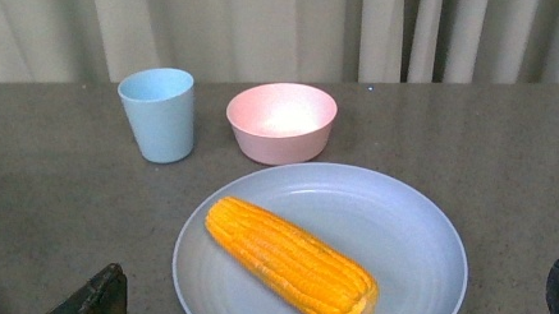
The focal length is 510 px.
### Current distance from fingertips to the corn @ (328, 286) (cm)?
25.7 cm.

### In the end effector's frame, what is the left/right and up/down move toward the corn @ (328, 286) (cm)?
1.5 cm right / 17.9 cm down.

